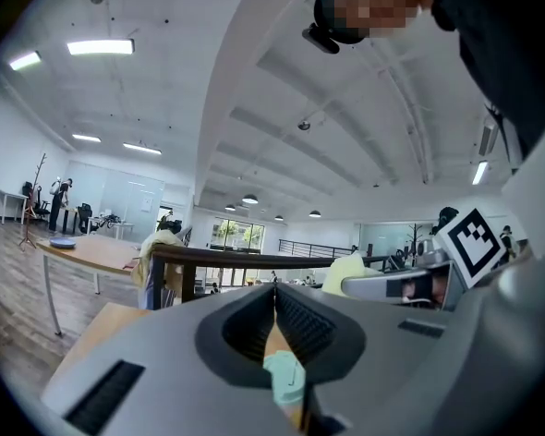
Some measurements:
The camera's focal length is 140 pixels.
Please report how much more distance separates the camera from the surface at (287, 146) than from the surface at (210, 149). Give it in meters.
About 1.79 metres
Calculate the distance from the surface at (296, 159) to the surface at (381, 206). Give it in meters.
About 3.61 metres
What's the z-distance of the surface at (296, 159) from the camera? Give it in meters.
About 4.07 metres
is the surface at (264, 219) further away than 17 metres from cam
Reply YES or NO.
NO
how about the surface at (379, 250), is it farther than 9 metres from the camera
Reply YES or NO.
NO
